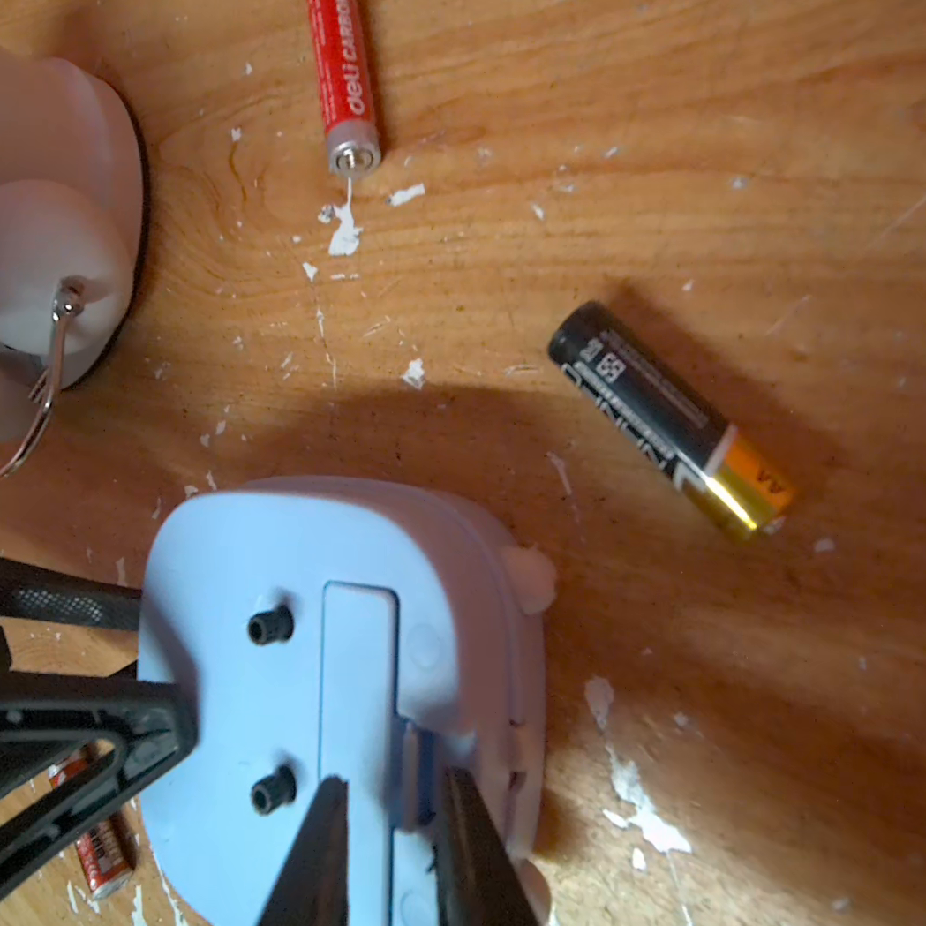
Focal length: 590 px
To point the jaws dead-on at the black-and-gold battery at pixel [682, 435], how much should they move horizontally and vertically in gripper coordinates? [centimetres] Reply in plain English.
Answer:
In the gripper's own frame, pointing the fingers straight at the black-and-gold battery at pixel [682, 435] calls for a shift of 4.8 centimeters to the right and 4.7 centimeters up.
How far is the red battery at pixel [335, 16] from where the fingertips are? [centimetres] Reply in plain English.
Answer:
From the fingertips, the distance to the red battery at pixel [335, 16] comes to 16.6 centimeters.
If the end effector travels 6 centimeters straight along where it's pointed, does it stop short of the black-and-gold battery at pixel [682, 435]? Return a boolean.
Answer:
False
